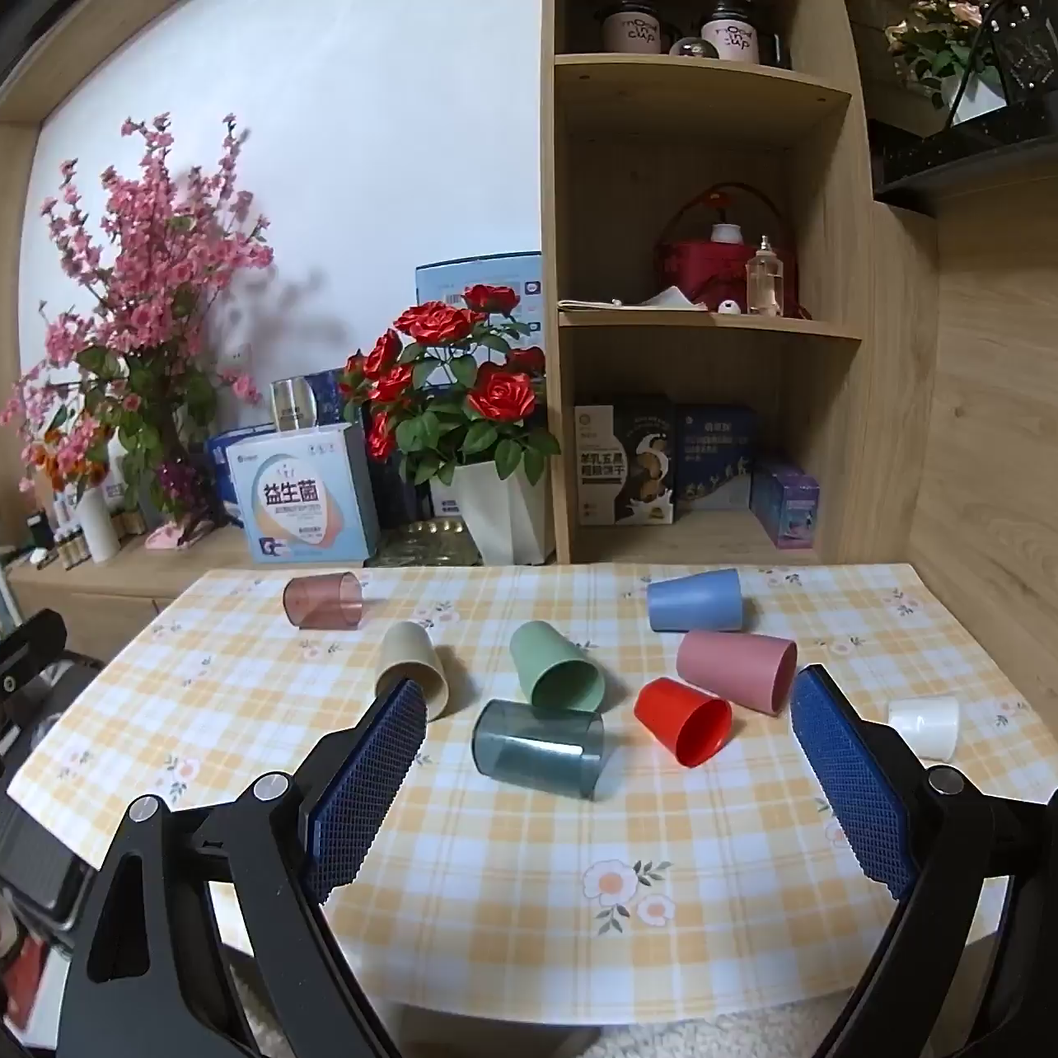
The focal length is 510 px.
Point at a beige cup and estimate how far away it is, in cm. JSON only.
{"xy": [408, 653], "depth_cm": 44.3}
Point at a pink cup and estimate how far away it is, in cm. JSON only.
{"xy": [751, 671], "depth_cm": 43.0}
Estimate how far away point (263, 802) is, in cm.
6.3
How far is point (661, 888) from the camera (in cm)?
29.5
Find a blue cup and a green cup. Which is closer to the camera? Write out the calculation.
Blue cup: pixel (705, 600), depth ≈ 55.1 cm
Green cup: pixel (540, 653), depth ≈ 45.0 cm
Comparison: 45.0 < 55.1
Closer: green cup
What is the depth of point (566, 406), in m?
0.68
